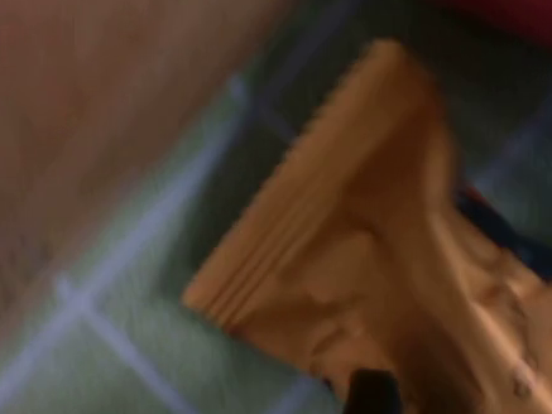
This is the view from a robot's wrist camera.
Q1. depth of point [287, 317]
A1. about 134mm

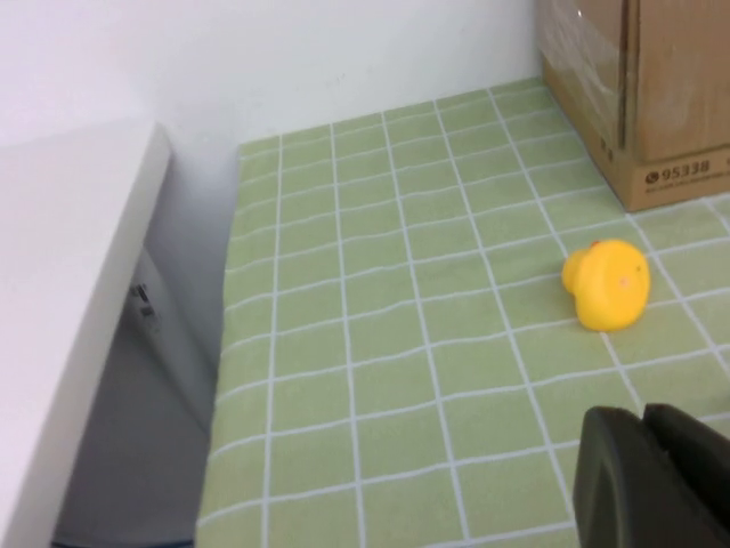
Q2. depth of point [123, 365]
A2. about 707mm

